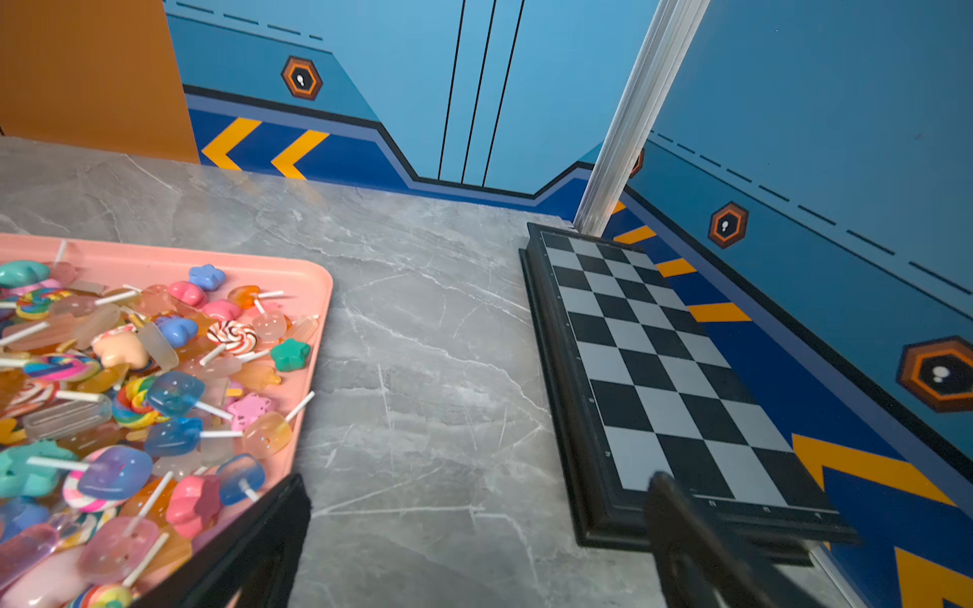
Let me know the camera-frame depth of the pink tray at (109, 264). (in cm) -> 26.9
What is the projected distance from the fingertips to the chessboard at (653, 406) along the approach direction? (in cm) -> 11.8
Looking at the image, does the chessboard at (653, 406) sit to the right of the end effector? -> yes
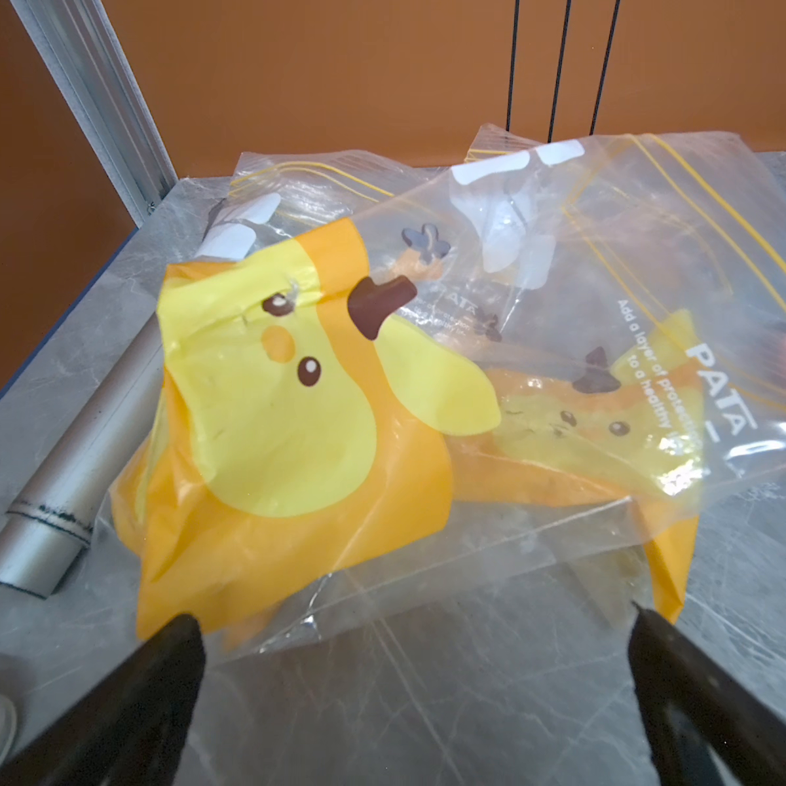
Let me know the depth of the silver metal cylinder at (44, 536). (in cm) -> 16.1
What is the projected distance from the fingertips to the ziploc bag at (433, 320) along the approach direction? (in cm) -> 7.5
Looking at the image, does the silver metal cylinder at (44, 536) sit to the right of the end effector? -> no
